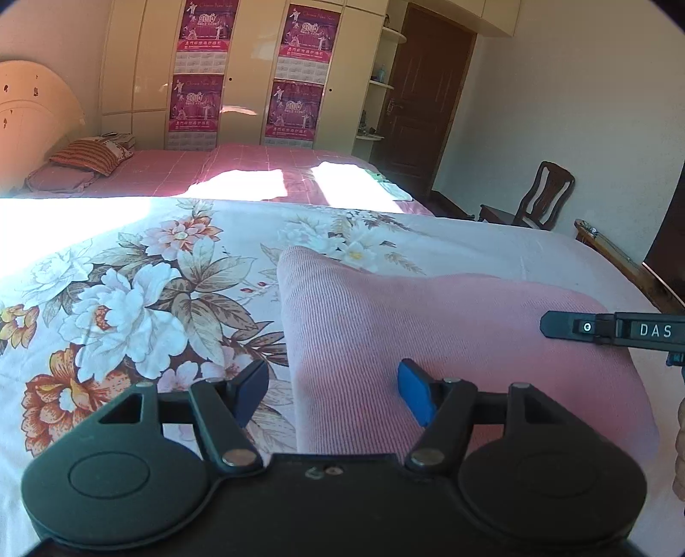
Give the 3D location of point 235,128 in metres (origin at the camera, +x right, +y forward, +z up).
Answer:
(-0.748, 2.085, 1.216)

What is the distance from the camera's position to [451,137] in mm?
3084

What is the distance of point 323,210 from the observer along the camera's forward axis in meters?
0.462

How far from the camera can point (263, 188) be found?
115.6 centimetres

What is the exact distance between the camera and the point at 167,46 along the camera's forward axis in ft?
4.967

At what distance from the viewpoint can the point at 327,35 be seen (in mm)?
1797

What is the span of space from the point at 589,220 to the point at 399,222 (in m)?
2.131

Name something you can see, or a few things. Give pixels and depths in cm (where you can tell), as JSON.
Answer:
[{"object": "pink cover", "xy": [257, 172], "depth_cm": 129.7}, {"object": "pink knitted sweater", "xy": [428, 334]}, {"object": "dark door", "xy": [420, 103], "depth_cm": 273.8}, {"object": "floral bedsheet", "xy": [129, 300], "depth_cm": 24.3}, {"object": "wooden chair", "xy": [539, 197], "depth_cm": 209.3}, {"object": "striped pillow", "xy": [86, 157], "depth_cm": 112.7}]

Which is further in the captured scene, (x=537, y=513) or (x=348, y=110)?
(x=348, y=110)

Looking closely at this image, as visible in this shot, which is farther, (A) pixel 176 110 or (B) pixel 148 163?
(A) pixel 176 110

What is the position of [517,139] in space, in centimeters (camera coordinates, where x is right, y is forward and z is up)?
(161.9, 225.8, 134.2)

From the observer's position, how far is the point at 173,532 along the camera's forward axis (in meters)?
0.037

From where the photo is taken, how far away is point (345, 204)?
3.815 ft

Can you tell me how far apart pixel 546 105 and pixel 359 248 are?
270.2cm

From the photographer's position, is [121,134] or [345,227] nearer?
[345,227]

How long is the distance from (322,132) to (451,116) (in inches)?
63.07

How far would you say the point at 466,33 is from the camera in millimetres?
2289

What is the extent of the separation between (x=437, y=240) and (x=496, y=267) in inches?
3.89
